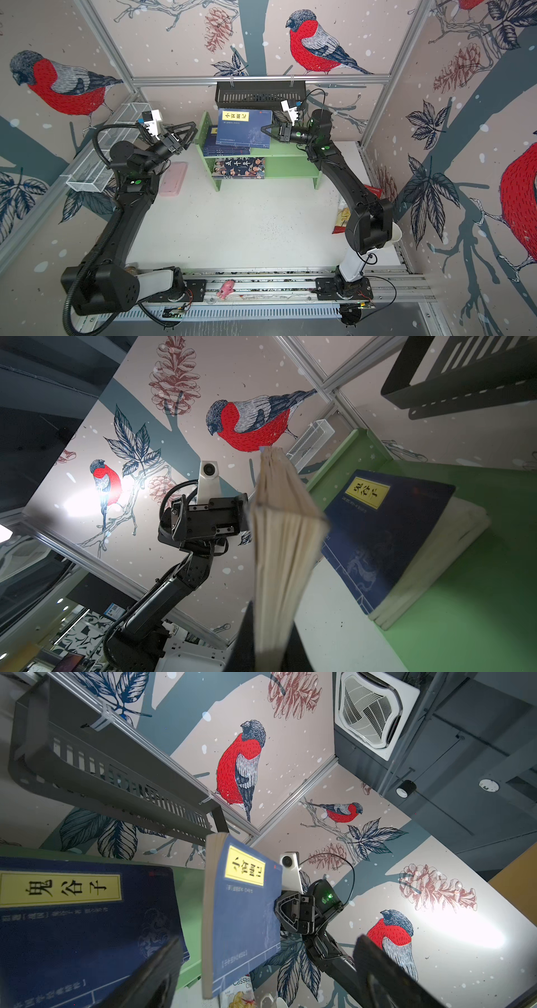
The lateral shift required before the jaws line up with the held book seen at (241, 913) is 26 millimeters to the left.
